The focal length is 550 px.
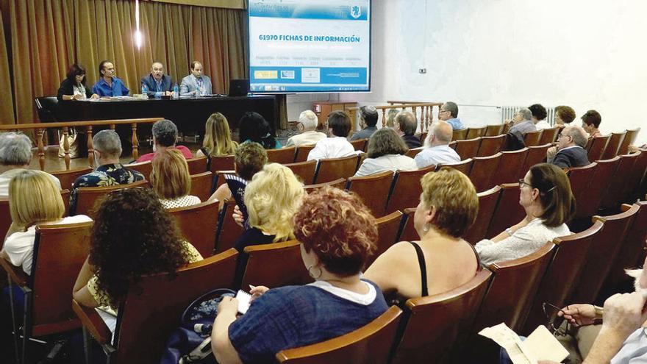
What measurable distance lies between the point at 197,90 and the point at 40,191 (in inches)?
293

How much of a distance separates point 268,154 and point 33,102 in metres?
5.96

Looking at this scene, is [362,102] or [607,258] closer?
[607,258]

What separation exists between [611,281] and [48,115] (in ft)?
24.4

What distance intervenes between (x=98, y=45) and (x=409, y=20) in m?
5.85

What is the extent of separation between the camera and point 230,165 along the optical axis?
4523mm

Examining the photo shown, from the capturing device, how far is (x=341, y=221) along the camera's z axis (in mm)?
1487

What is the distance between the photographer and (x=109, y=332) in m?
1.99

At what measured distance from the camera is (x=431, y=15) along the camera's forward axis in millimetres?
10516

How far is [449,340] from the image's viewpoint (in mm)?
1685

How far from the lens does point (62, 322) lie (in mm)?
2463

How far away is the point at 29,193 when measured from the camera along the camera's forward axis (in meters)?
2.42

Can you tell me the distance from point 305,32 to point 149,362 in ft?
29.6

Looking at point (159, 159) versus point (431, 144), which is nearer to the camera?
point (159, 159)

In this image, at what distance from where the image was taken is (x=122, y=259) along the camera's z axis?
1.76 meters

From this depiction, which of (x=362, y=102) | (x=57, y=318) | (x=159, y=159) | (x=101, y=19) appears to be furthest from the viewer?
(x=362, y=102)

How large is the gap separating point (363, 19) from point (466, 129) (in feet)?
15.6

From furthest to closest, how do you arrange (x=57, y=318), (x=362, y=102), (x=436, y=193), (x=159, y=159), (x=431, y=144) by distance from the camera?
(x=362, y=102)
(x=431, y=144)
(x=159, y=159)
(x=57, y=318)
(x=436, y=193)

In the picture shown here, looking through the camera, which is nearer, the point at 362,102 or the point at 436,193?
the point at 436,193

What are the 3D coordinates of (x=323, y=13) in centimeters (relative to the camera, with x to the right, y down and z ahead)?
(-1, -318, 1038)

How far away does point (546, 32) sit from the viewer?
28.7 ft

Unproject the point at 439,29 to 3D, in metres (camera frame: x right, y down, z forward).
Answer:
(2.19, -2.89, 10.40)

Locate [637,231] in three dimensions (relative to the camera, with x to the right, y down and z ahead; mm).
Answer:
(1572, 247, 2756)
